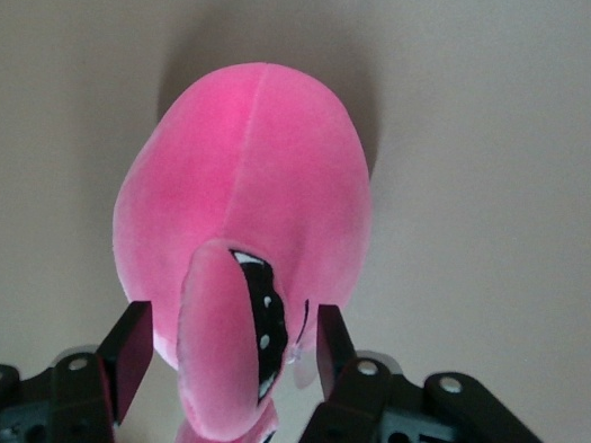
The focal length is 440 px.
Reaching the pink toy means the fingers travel 3 mm right, 46 mm up and 3 mm back.
